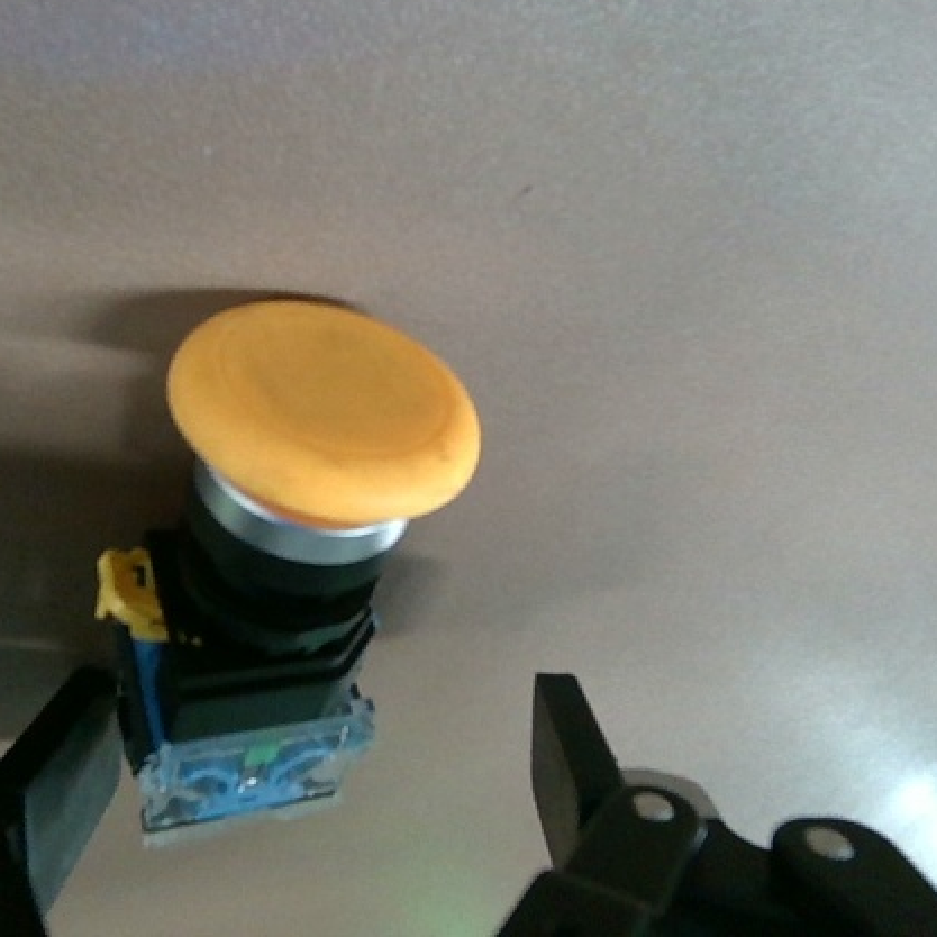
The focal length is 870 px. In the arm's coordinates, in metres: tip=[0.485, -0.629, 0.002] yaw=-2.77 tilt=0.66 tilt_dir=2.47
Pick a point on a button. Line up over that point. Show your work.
Button: pixel (308, 533)
Where the gripper would land: (307, 687)
Error right in the picture ≈ -0.005 m
Error up in the picture ≈ 0.076 m
Picture right, in the arm's axes = (cos(yaw), sin(yaw)) = (cos(-2.77), sin(-2.77)) = (-0.932, -0.363)
Picture up, in the arm's axes = (-sin(yaw), cos(yaw)) = (0.363, -0.932)
Move = error right * picture right + error up * picture up = -0.005 * (-0.932, -0.363) + 0.076 * (0.363, -0.932) = (0.032, -0.069) m
Goal = tip + move = (0.485, -0.629) + (0.032, -0.069) = (0.517, -0.698) m
Distance to move = sqrt(0.032^2 + (-0.069)^2) = 0.076 m
Lined up already (within 0.02 m)? 0.076 >= 0.02, so no
